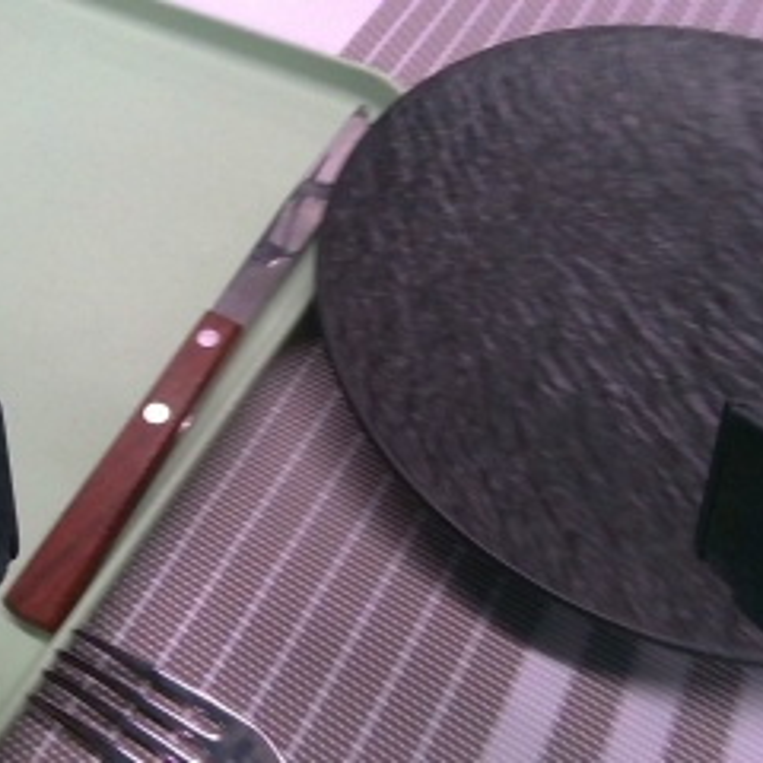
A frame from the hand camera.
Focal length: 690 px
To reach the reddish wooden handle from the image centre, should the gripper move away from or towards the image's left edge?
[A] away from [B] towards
B
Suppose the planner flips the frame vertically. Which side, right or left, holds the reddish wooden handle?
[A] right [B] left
B
